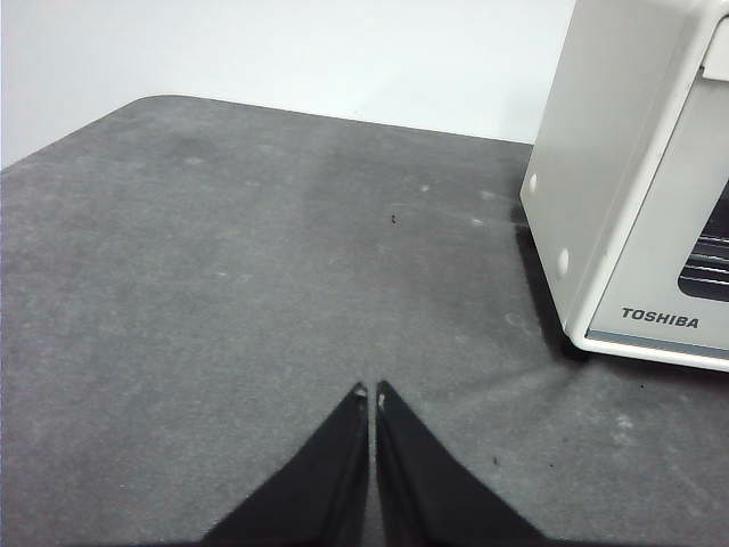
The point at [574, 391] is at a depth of 30.4 centimeters.
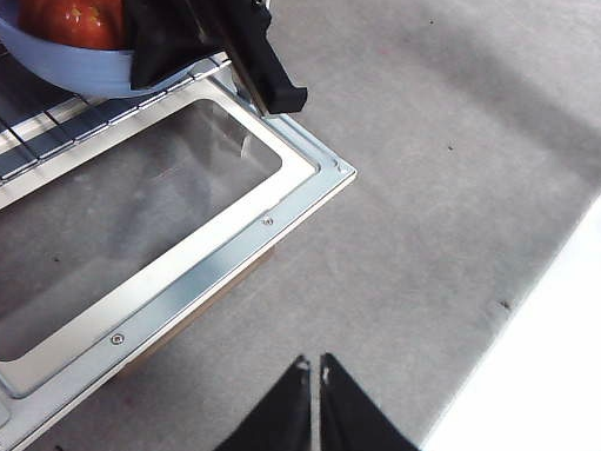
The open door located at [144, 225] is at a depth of 39.5 centimeters.
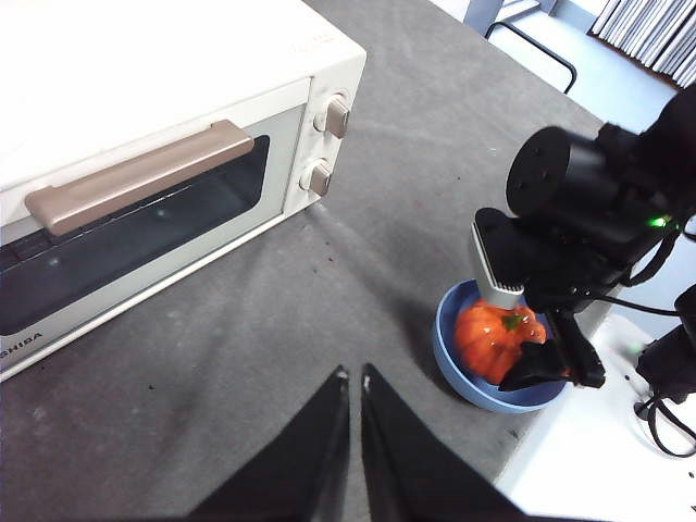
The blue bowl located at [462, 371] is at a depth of 47.5 centimeters.
